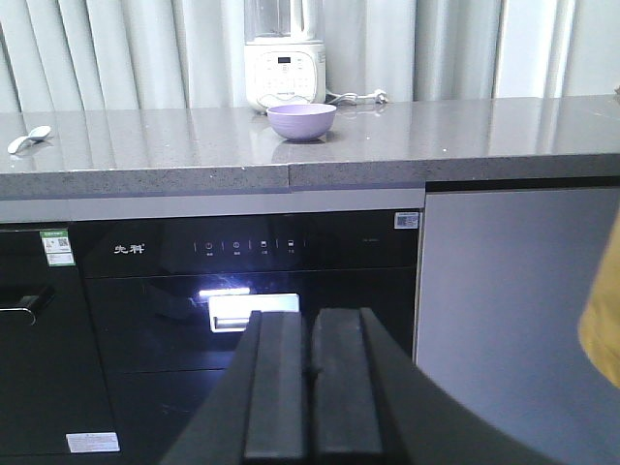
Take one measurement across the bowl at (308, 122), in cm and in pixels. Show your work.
Real span ≈ 11.8 cm
Opposite edges: (269, 122), (332, 122)
Span in pixels = 332 - 269 = 63 px
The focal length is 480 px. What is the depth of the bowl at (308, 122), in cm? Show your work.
Distance from the camera = focal length · real span / span in pixels = 480 · 11.8 / 63 = 89.9 cm
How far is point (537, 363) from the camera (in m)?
0.941
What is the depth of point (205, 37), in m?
1.310
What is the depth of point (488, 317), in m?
0.898
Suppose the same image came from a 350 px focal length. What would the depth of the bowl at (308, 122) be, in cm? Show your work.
Distance from the camera = focal length · real span / span in pixels = 350 · 11.8 / 63 = 65.6 cm
